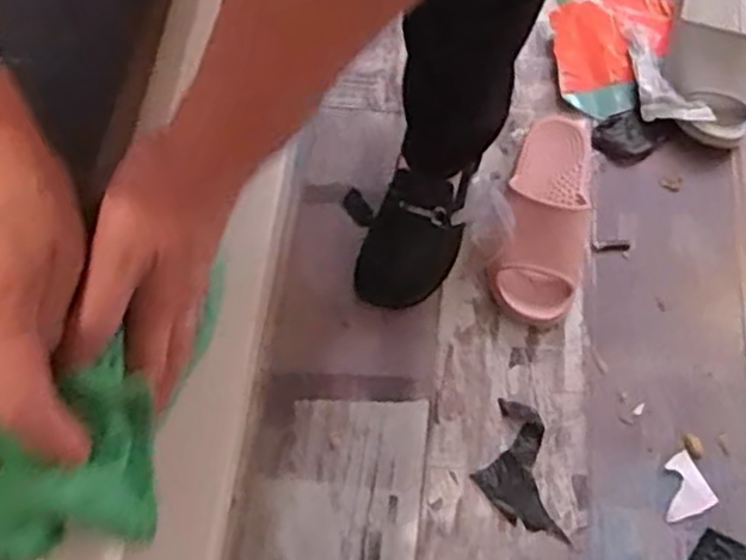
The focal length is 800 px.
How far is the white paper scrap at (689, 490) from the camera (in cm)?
79.2
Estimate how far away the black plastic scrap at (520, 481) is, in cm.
78.8
